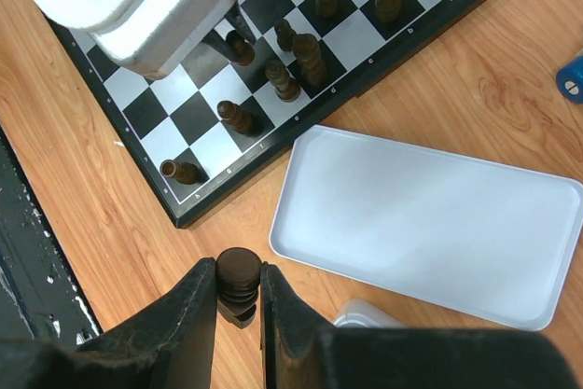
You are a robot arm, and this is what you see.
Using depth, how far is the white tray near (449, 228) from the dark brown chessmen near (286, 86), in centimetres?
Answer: 14.7 centimetres or so.
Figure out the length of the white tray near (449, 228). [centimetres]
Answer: Roughly 19.2 centimetres.
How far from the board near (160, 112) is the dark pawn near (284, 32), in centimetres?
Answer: Best guess: 11.5 centimetres.
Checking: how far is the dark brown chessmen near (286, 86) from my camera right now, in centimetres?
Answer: Around 26.8 centimetres.
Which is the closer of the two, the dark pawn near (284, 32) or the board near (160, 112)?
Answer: The dark pawn is nearer.
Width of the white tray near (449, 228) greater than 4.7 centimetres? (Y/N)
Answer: Y.
